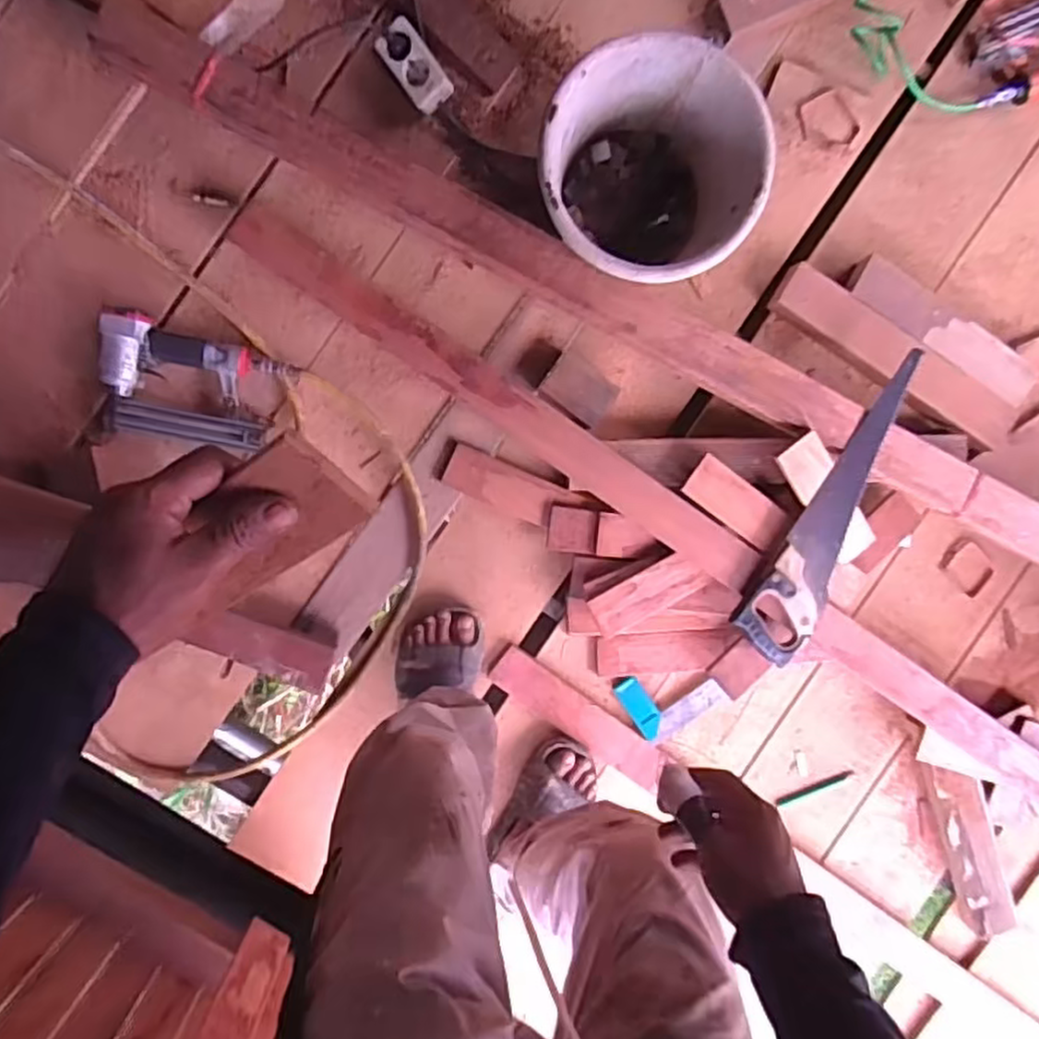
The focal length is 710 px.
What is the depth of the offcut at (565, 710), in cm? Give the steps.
Edges: (495, 661), (658, 777)
True span ≈ 31.1 cm
Apparent span = sqrt((658 - 495)^2 + (777 - 661)^2) = 200 px
Depth = focal length * true span / apparent span = 710 * 31.1 / 200 = 110.4 cm
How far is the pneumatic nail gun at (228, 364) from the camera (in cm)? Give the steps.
Edges: (98, 337), (302, 371)
True span ≈ 29.2 cm
Apparent span = sqrt((302 - 98)^2 + (371 - 337)^2) = 207 px
Depth = focal length * true span / apparent span = 710 * 29.2 / 207 = 100.2 cm
